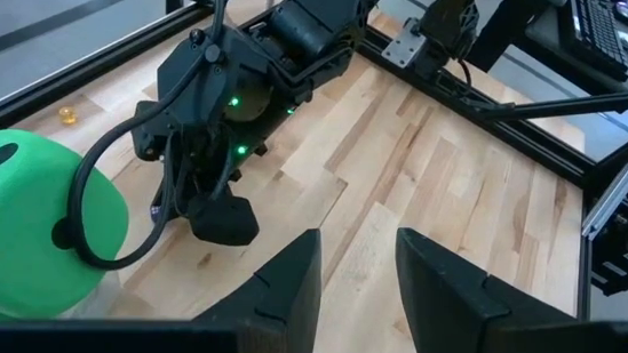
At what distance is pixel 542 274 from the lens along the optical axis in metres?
0.518

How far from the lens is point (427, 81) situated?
26.85 inches

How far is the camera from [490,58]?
94.6 cm

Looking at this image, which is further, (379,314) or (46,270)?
(379,314)

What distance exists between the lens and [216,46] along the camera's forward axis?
26.5 cm

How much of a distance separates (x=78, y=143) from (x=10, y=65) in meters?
1.502

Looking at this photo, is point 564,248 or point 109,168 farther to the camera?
point 564,248

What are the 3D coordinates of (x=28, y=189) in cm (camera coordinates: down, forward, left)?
(0.6, 17.9, 13.5)

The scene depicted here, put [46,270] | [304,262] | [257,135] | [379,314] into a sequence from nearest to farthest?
[304,262]
[46,270]
[257,135]
[379,314]

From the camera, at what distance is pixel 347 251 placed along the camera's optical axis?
0.458 m

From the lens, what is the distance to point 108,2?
1.908 meters

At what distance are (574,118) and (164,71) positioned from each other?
821mm

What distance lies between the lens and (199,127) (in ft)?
0.922

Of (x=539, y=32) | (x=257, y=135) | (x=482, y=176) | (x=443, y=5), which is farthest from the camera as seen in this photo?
(x=539, y=32)

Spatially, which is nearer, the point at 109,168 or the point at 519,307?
the point at 519,307

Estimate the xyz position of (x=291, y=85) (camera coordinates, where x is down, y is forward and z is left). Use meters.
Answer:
(-0.076, 0.310, 0.019)

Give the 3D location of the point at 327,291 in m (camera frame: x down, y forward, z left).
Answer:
(0.132, 0.422, -0.016)

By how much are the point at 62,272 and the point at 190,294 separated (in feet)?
0.672

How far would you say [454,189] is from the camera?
1.871 ft

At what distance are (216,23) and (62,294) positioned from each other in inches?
7.82

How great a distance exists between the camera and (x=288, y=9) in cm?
31.8

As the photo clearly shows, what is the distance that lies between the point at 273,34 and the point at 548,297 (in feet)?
1.628

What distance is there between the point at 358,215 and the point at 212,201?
224 mm
